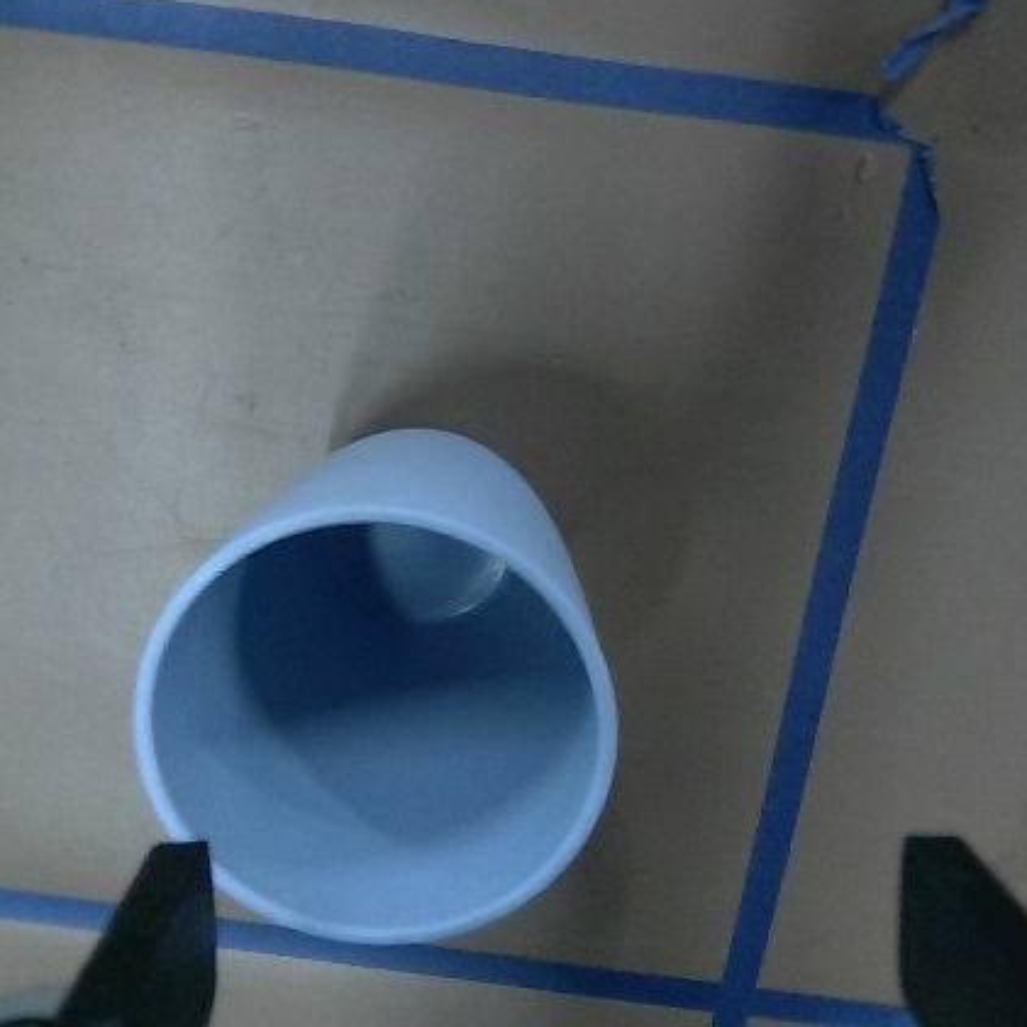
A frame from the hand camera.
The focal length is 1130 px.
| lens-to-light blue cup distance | 0.258m. |
